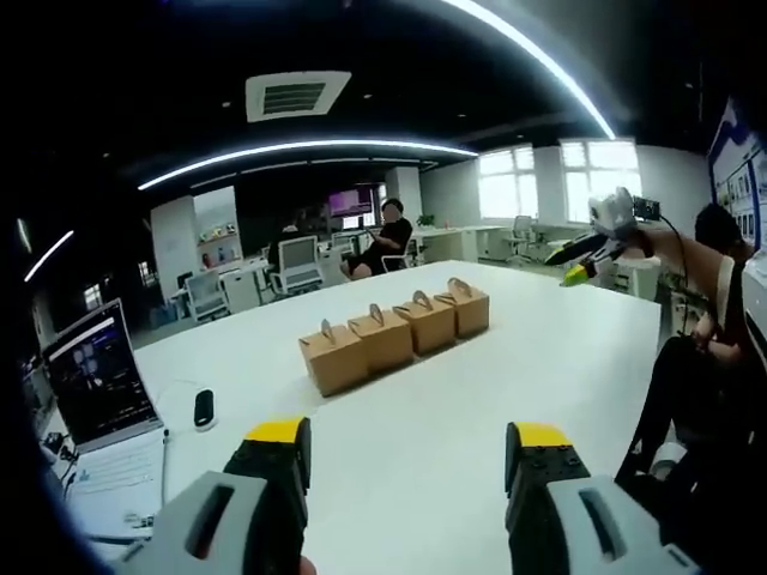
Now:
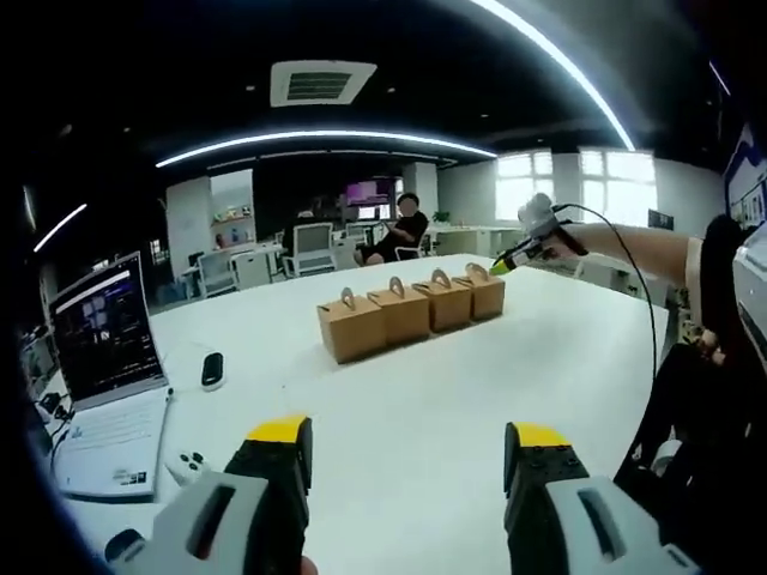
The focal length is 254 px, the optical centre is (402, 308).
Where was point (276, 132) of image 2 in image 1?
[255, 147]
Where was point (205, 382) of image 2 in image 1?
[198, 423]
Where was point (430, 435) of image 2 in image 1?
[416, 469]
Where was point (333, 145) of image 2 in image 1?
[313, 156]
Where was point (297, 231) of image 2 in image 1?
[282, 247]
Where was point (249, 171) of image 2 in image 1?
[231, 188]
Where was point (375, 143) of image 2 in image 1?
[355, 150]
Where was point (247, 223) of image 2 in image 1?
[232, 241]
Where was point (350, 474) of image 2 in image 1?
[341, 511]
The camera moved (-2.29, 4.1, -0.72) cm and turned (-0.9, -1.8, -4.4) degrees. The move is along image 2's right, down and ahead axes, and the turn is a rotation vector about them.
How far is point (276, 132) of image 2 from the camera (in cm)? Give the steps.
Same point in image 1: (255, 147)
Lens distortion: too large to triangulate
Depth ≈ 265.2 cm
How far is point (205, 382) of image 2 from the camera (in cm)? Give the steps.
Same point in image 1: (198, 423)
Lens distortion: too large to triangulate
Depth ≈ 32.7 cm
